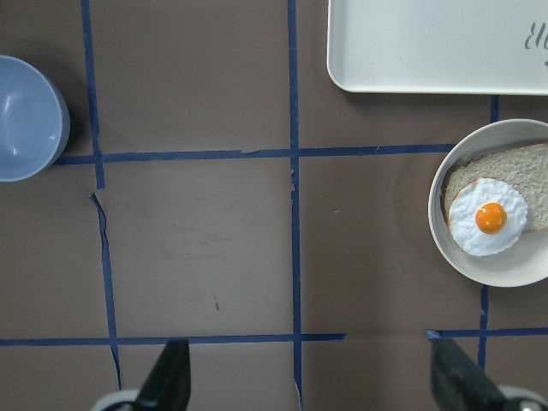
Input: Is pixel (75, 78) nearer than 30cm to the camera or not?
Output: No.
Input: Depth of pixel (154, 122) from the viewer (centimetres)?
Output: It's 48cm away.
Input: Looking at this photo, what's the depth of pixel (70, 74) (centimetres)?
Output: Its depth is about 47cm.
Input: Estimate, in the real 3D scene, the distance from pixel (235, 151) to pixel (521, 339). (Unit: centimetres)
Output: It's about 44cm.
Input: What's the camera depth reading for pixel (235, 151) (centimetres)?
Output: 48cm from the camera.
